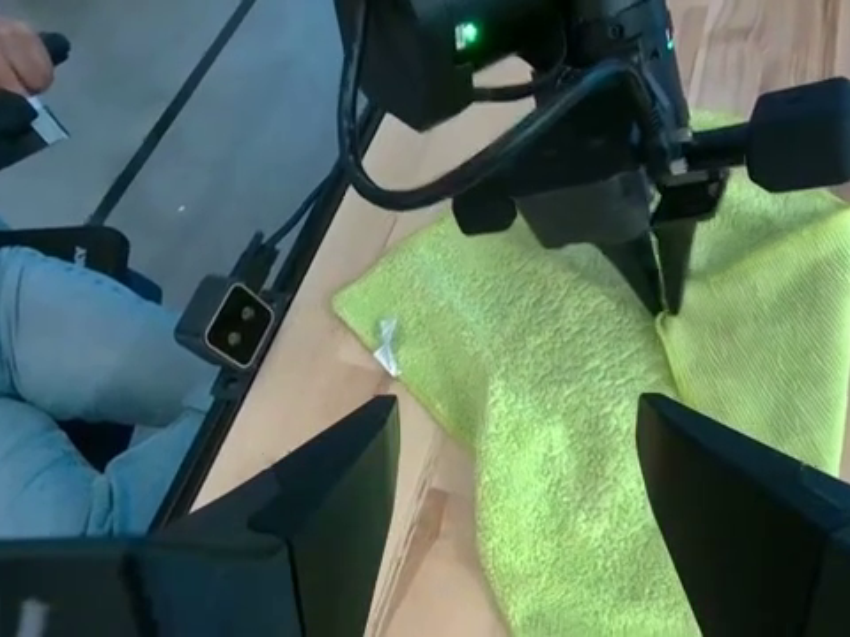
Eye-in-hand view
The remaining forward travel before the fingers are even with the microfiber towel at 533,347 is 22 centimeters.
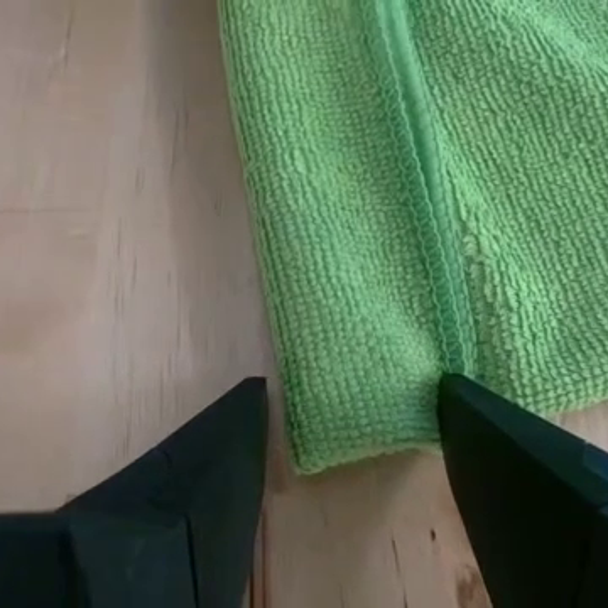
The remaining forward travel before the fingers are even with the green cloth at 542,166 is 3 centimeters.
